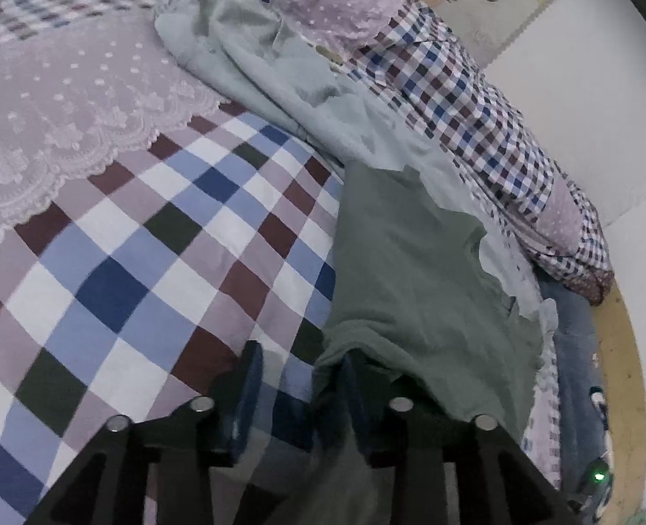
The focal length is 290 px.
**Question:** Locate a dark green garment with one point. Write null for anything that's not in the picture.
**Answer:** (416,280)

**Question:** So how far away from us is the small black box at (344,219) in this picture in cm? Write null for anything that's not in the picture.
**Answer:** null

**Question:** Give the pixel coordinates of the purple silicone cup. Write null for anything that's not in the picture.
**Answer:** null

